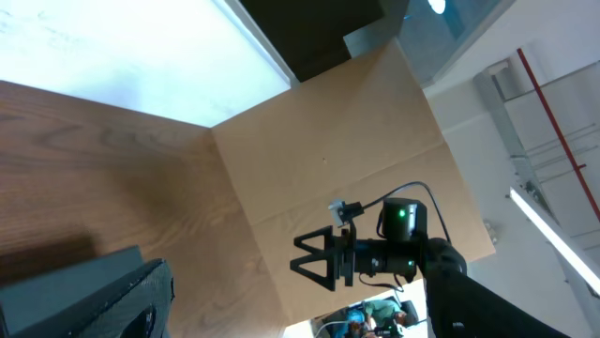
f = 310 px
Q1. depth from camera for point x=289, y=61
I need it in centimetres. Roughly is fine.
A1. 103

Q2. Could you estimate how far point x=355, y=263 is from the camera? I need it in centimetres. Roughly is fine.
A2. 50

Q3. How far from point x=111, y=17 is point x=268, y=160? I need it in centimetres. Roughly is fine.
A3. 75

